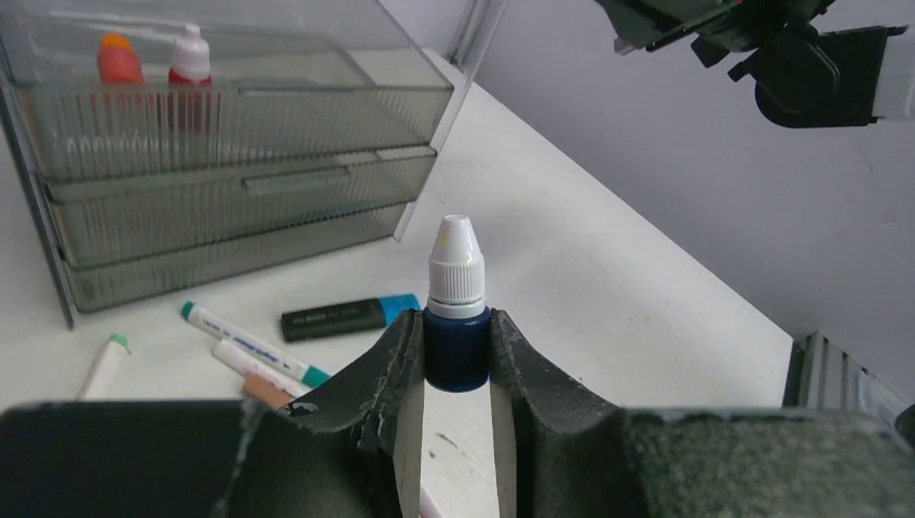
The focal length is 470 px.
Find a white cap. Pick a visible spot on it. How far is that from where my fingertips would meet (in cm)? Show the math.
Where the fingertips would meet: pixel (459, 321), depth ≈ 14.9 cm
White cap: pixel (455, 302), depth ≈ 12.8 cm
Ahead = object depth - fingertip depth = 12.8 - 14.9 = -2.1 cm
Right of the fingertips ≈ -0.1 cm
Down from the fingertips ≈ -0.8 cm
Total distance = √(ahead² + right² + down²) = √((-2.1)² + (-0.1)² + (-0.8)²) = 2.2 cm
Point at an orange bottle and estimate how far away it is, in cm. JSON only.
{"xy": [119, 62], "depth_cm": 25.5}
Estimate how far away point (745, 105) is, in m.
0.620
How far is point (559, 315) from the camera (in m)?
0.456
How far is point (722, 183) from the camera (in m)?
0.671
